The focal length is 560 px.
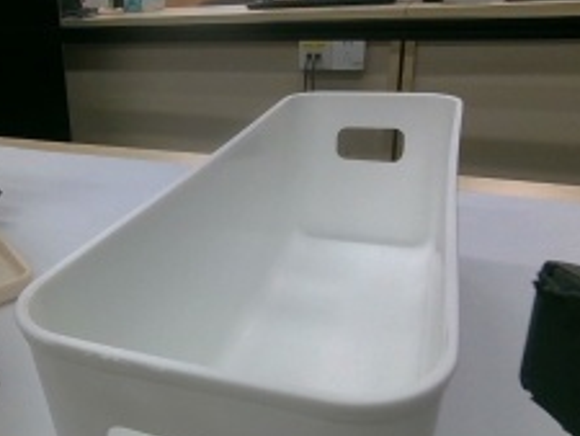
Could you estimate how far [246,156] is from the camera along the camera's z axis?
272 mm

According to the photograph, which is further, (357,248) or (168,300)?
(357,248)

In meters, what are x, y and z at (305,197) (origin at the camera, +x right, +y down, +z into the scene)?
(0.009, -0.013, 0.380)

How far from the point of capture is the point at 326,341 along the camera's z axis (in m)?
0.279

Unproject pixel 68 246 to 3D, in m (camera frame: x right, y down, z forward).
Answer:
(-0.154, 0.020, 0.372)

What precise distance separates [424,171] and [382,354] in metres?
0.137

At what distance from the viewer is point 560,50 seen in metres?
1.422

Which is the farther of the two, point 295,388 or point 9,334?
point 9,334

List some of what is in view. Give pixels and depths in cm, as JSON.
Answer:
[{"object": "wall socket", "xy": [328, 55], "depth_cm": 152.6}]

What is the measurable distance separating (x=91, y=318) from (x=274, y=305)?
0.158m

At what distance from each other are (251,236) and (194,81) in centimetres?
146.1

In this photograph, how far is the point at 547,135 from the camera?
1500mm

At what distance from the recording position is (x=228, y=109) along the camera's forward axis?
1.677 m

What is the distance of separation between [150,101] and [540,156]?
109.7cm

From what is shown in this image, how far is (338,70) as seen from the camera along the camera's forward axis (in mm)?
1548

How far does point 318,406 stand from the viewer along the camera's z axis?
0.336ft

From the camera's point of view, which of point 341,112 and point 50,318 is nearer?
point 50,318

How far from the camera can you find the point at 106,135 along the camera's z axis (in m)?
1.836
